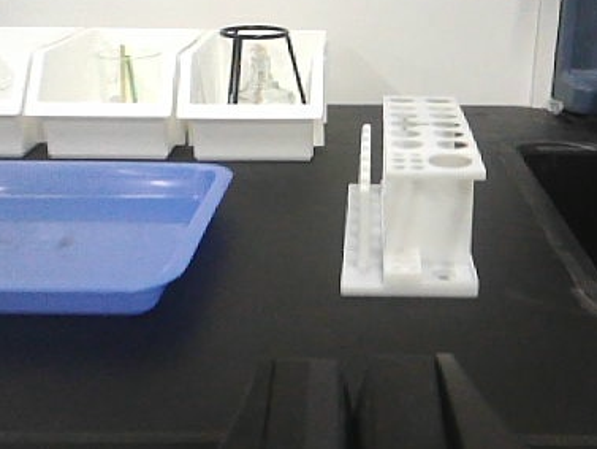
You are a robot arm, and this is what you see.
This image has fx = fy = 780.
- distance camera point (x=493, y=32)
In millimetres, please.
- 1055mm
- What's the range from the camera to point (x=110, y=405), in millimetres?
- 454mm
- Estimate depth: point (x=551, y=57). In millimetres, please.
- 1051mm
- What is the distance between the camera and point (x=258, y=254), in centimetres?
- 63.2cm
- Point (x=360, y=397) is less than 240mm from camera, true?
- Yes
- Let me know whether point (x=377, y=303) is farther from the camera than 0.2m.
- Yes
